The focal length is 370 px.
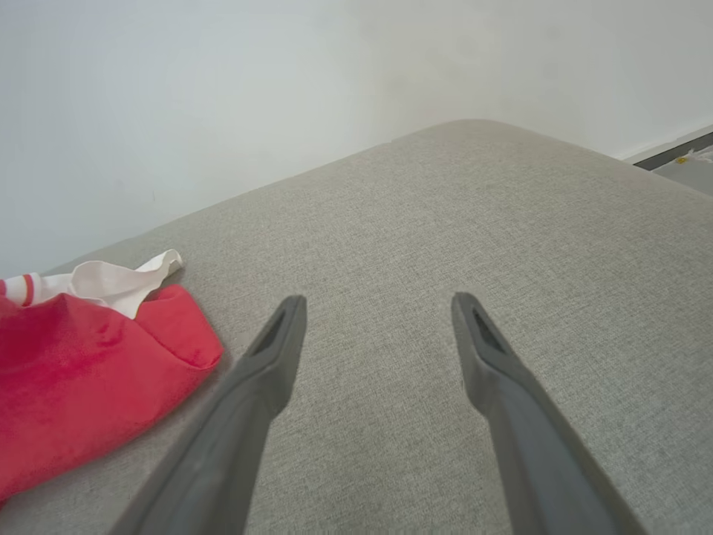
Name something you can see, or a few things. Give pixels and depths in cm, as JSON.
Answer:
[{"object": "garment", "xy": [50, 364], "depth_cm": 21.1}]

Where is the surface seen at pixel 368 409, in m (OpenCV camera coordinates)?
(0.006, 0.069, 0.171)

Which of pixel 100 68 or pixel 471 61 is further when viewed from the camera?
pixel 471 61

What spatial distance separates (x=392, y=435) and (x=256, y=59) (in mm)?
559

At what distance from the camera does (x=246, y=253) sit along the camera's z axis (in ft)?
1.019

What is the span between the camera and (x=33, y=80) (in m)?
0.502

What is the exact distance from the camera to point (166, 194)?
0.601 metres

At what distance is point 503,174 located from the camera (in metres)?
0.312

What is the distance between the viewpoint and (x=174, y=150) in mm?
576

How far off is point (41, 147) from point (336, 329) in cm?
56.9

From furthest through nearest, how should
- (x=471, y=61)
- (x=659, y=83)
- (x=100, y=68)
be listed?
1. (x=659, y=83)
2. (x=471, y=61)
3. (x=100, y=68)

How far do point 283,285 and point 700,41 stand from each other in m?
0.963

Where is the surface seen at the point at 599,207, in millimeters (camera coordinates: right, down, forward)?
(172, -43, 241)

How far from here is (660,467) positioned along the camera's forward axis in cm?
11.8

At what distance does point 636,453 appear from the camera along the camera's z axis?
0.405 ft

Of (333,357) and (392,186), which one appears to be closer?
(333,357)

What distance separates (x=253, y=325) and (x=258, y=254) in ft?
0.276

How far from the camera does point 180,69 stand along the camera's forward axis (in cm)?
53.3
